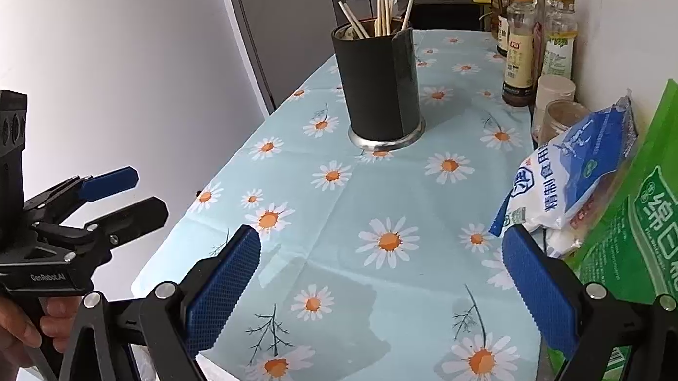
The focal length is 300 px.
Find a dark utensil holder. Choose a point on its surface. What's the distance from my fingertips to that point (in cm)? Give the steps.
Where the fingertips would meet: at (382, 228), depth ~ 12.9 cm
Dark utensil holder: at (376, 67), depth ~ 36.1 cm
Ahead = object depth - fingertip depth = 36.1 - 12.9 = 23.2 cm
Right of the fingertips ~ -0.6 cm
Down from the fingertips ~ -13.3 cm
Straight-line distance = sqrt(ahead**2 + right**2 + down**2) = sqrt(23.2**2 + (-0.6)**2 + (-13.3)**2) = 26.7 cm
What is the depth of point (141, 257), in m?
1.108
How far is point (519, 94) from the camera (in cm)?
45.7
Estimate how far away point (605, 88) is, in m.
0.277
